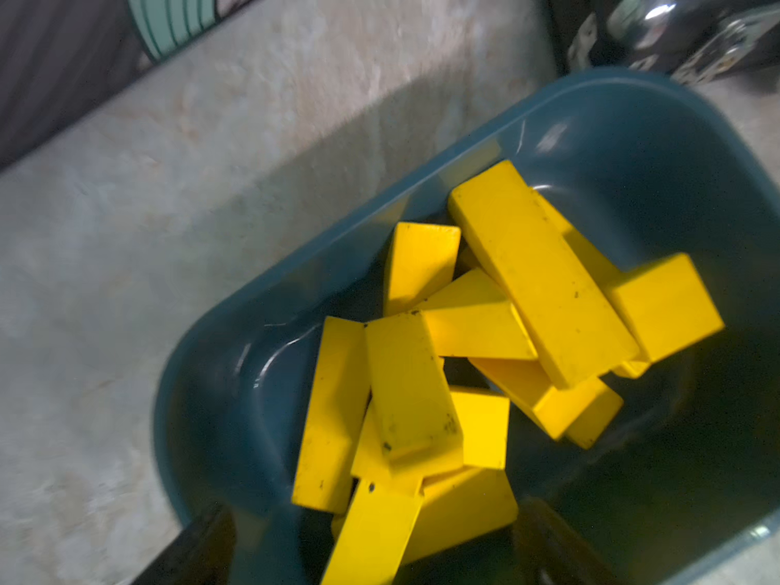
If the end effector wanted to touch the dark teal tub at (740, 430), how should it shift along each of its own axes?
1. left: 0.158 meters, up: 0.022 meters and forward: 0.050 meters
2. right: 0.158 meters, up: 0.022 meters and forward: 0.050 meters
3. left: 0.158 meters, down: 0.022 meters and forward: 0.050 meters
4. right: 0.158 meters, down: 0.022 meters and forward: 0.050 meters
4
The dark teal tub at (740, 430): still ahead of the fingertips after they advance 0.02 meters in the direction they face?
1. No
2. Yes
2
